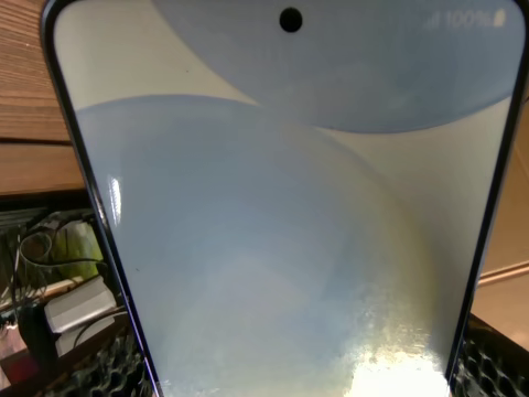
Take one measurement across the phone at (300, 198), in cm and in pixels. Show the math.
Physical span ≈ 7.5 cm
Endpoints: (92, 198), (496, 198)
Span in the image = 496 - 92 = 404 px
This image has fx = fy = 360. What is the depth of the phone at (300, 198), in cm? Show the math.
Distance = focal length * physical span / span in the image = 360 * 7.5 / 404 = 6.7 cm
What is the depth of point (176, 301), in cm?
7.4
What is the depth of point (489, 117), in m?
0.060
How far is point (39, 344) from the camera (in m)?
0.567
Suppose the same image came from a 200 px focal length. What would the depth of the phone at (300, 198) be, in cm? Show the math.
Distance = focal length * physical span / span in the image = 200 * 7.5 / 404 = 3.7 cm
